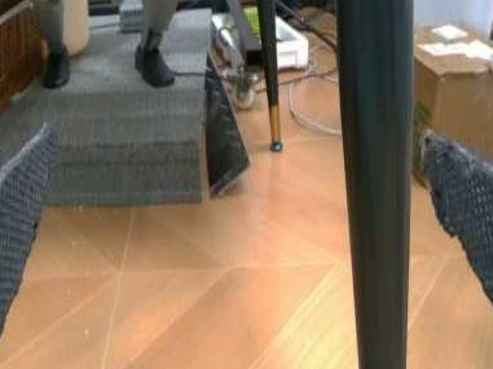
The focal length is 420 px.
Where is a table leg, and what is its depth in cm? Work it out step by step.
Pixel: (370, 104)
Endpoints: (342, 116), (412, 116)
Span in the image = 412 - 342 = 70 px
Physical span ≈ 4.4 cm
Depth = focal length · physical span / span in the image = 420 · 4.4 / 70 = 26.4 cm
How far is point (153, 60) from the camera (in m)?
1.17
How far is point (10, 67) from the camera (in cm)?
108.5
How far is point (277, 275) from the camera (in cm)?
73.0
